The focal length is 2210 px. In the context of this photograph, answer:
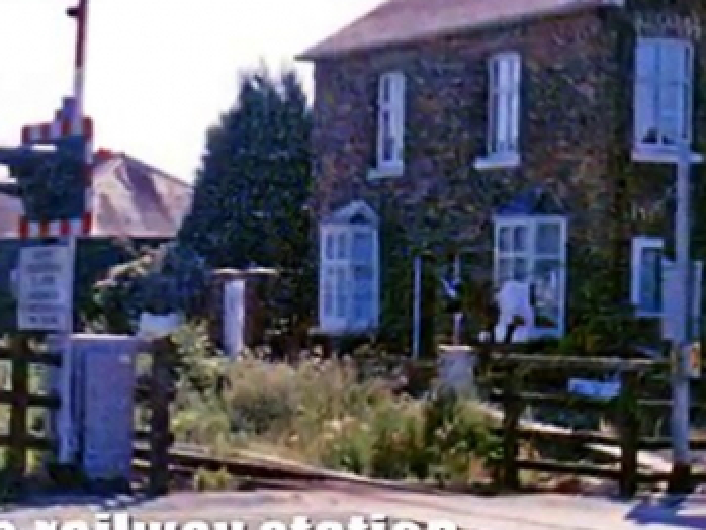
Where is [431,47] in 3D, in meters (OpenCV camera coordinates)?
(1.29, -3.55, 36.12)

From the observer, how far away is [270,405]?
21.4 metres

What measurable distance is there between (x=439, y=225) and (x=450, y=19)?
3.35 m

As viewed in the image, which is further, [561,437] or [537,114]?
[537,114]

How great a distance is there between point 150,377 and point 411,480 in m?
3.08

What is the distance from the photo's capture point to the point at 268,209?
1786 inches

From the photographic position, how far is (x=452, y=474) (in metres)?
18.1

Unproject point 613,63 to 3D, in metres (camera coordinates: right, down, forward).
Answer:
(3.84, -2.96, 32.66)

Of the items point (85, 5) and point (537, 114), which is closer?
point (85, 5)

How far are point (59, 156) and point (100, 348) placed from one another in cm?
140

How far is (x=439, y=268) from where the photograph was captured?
1419 inches

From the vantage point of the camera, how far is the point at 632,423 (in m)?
17.3

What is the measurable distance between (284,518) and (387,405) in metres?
6.00

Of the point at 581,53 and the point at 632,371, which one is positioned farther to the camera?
the point at 581,53

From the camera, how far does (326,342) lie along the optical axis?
37257 millimetres

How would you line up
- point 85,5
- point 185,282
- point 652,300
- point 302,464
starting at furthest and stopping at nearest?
point 185,282 → point 652,300 → point 302,464 → point 85,5

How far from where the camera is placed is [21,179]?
15786mm

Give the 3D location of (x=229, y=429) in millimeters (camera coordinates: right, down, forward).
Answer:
(-1160, 1550, 20782)

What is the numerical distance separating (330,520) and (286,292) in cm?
2602

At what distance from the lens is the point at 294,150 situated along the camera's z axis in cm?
4632

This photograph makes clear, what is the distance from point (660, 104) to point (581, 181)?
165 centimetres

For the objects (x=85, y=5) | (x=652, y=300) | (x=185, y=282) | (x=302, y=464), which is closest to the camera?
(x=85, y=5)

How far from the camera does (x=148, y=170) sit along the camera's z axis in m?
57.0
